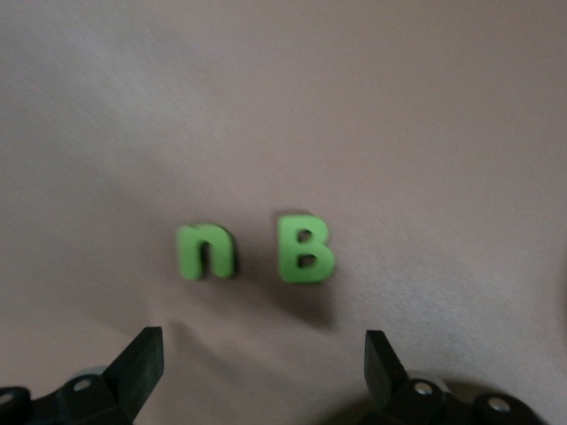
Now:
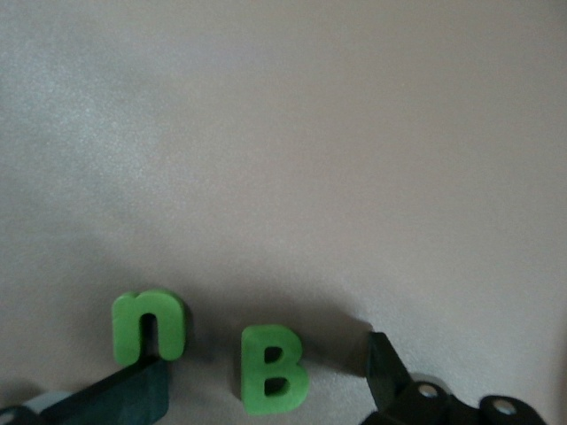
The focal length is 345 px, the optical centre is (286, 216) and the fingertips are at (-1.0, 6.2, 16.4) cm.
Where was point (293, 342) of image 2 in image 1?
[321, 227]
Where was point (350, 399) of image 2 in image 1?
[371, 279]
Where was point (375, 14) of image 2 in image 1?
out of view
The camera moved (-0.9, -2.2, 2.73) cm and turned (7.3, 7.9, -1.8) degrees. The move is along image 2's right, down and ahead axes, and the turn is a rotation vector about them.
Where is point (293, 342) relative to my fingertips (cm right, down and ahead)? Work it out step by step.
Same point in image 1: (321, 227)
Lens distortion: small
With the camera's turn undone = (321, 227) rotated by (-7.3, -7.9, 1.8) degrees = (272, 272)
Parallax in y = 272 - 342 = -70 px
Pixels from centre = 272 - 216 = 56 px
Depth = (focal length * move down - pixels from centre * move ahead) / parallax = (345 * (-2.2) - 56 * 2.73) / (-70) = (-759 - 152.88) / (-70) = -911.88 / (-70) = 13.0 cm
Right of the camera = (x - centre x) * depth / focal length = (293 - 286) * 13.0 / 345 = 0.3 cm
Down from the camera = (y - centre y) * depth / focal length = (342 - 216) * 13.0 / 345 = 4.7 cm
Offset = (right, down, depth) - fingertips = (0.3, 4.7, 13.0) - (-1.0, 6.2, 16.4) = (1.3, -1.5, -3.4) cm
Between the fingers? maybe
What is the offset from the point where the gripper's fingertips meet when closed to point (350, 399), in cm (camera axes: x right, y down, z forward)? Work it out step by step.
Same point in image 1: (371, 279)
Lens distortion: small
With the camera's turn undone = (371, 279) rotated by (-7.3, -7.9, 1.8) degrees = (321, 326)
Parallax in y = 326 - 399 = -73 px
Pixels from centre = 326 - 216 = 110 px
Depth = (focal length * move down - pixels from centre * move ahead) / parallax = (345 * (-2.2) - 110 * 2.73) / (-73) = (-759 - 300.3) / (-73) = -1059.3 / (-73) = 14.5 cm
Right of the camera = (x - centre x) * depth / focal length = (350 - 286) * 14.5 / 345 = 2.7 cm
Down from the camera = (y - centre y) * depth / focal length = (399 - 216) * 14.5 / 345 = 7.7 cm
Offset = (right, down, depth) - fingertips = (2.7, 7.7, 14.5) - (-1.0, 6.2, 16.4) = (3.7, 1.5, -1.9) cm
Between the fingers? maybe
